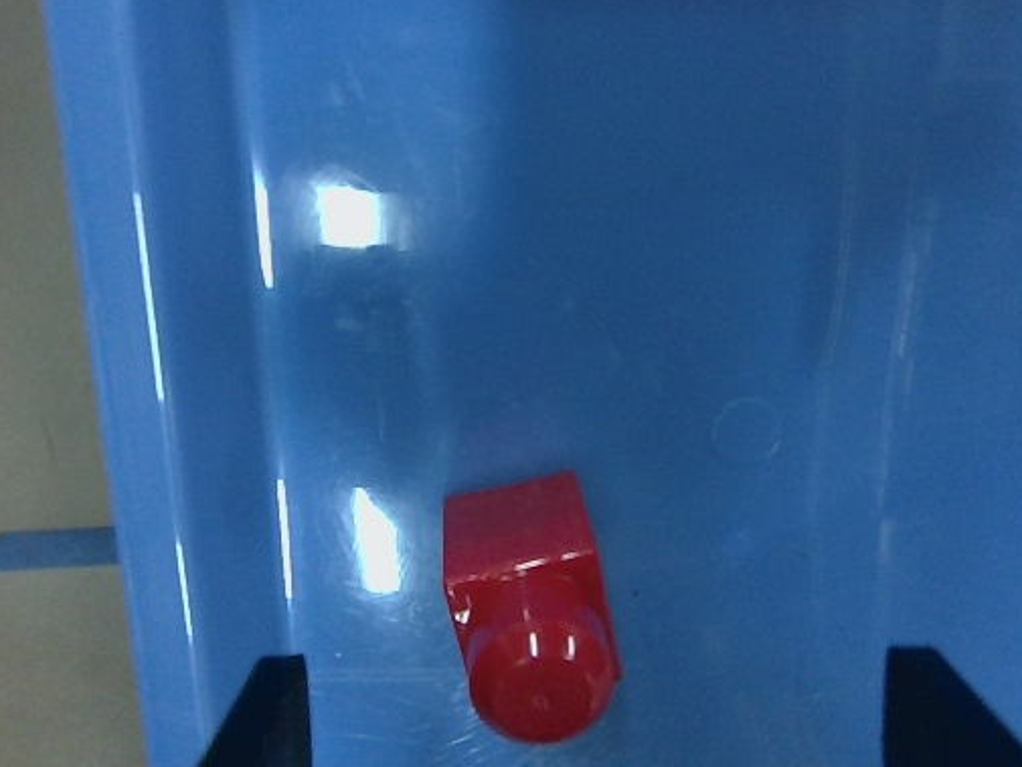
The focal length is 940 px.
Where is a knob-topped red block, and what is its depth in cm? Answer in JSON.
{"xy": [523, 567], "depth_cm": 18.2}
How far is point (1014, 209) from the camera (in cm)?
20.5
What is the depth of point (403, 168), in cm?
19.5
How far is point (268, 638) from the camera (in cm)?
21.5
